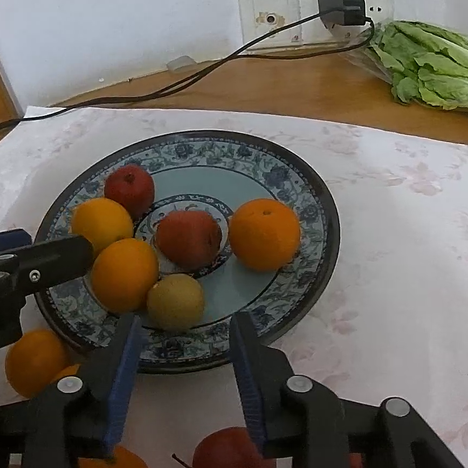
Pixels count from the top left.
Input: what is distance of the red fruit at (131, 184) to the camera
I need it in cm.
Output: 19.1 cm.
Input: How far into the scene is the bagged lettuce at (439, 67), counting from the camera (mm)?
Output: 246 mm.
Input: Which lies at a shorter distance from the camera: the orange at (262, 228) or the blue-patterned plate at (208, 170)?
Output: The orange.
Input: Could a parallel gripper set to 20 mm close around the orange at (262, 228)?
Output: No.
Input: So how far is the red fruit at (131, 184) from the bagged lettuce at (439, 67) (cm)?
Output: 34.6 cm.
